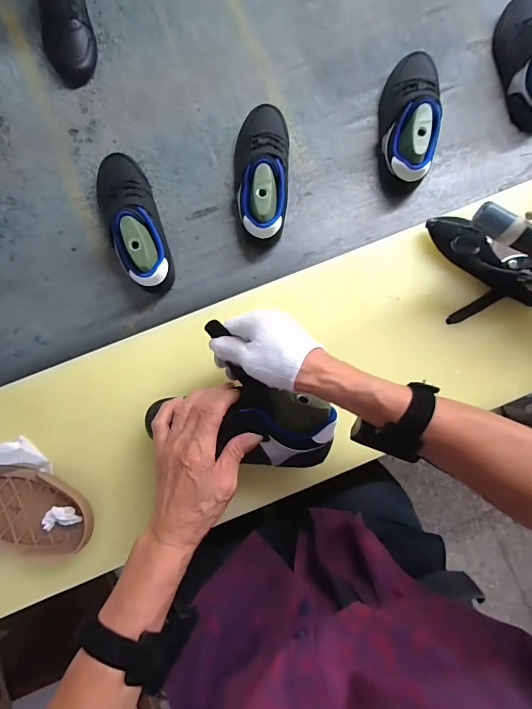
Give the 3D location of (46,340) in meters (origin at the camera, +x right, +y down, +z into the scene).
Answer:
(-0.329, -0.021, 0.547)

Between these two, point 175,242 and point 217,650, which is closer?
point 217,650

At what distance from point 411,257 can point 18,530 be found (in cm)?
60.8

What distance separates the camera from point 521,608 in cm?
112.0

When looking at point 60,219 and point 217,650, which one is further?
point 60,219

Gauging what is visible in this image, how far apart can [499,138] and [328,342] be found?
426mm

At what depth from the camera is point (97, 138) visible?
0.576 meters

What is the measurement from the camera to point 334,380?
1.079ft

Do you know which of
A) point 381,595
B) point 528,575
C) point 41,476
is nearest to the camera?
point 381,595

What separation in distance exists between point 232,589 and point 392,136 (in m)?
0.651

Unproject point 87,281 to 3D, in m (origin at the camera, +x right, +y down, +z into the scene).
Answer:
(-0.272, -0.111, 0.557)

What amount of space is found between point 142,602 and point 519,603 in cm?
132.0

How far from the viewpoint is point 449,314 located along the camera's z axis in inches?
19.10

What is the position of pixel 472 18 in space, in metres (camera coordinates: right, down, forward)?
(0.332, -0.540, 0.587)

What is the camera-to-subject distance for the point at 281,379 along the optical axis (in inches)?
13.58

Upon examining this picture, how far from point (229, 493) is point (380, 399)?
0.173 m

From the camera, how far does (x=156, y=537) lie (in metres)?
0.343

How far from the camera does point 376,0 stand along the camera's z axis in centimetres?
59.5

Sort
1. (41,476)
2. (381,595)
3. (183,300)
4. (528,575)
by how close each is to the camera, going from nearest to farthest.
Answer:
(381,595) < (41,476) < (183,300) < (528,575)

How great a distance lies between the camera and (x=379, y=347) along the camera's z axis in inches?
19.87

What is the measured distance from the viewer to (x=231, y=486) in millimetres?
365

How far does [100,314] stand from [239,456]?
324 mm
